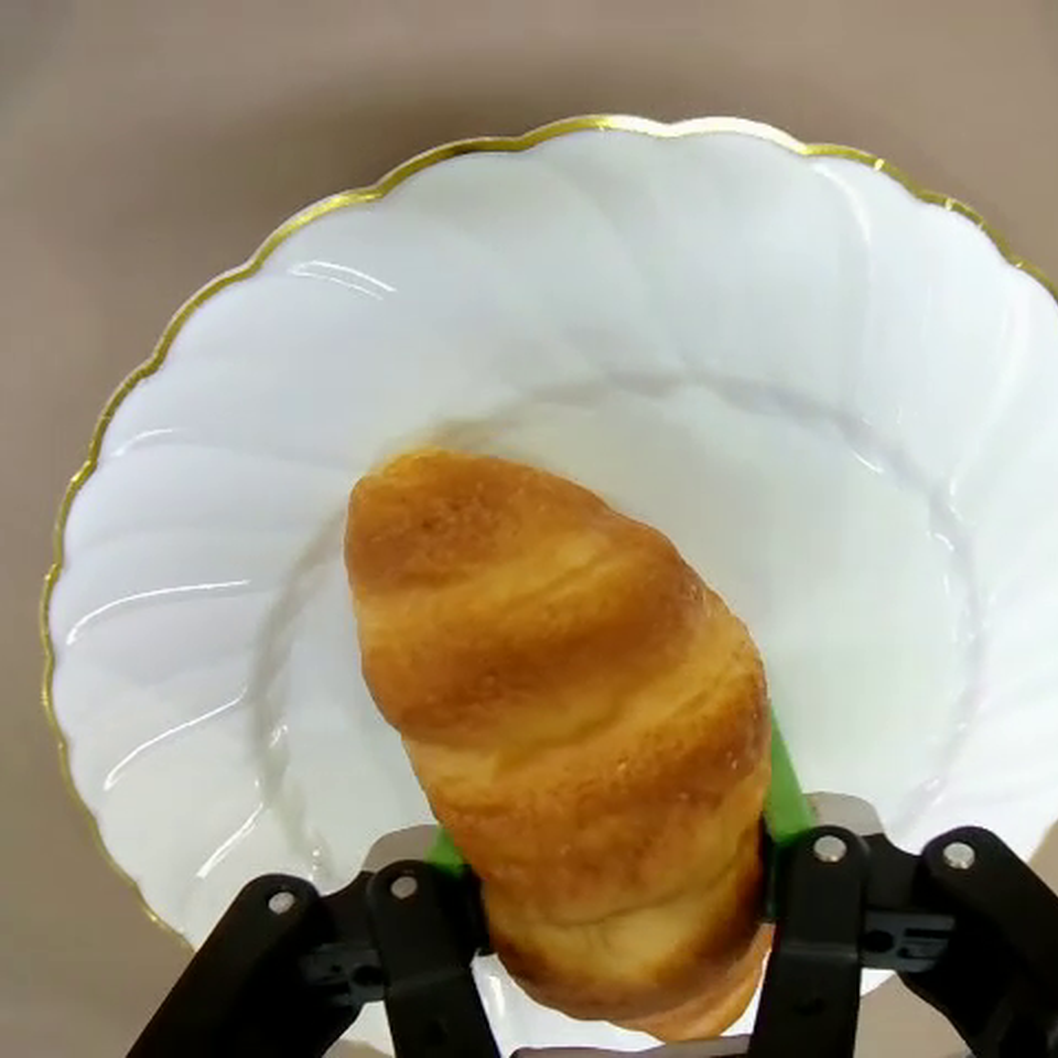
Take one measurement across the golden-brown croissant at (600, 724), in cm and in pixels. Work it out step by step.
Actual size ≈ 5.3 cm
Opposite edges: (431, 806), (756, 649)
Size in pixels = √((756 − 431)² + (806 − 649)²) = 361 px
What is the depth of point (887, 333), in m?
0.113
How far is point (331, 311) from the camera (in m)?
0.104
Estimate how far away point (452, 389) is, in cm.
11.3
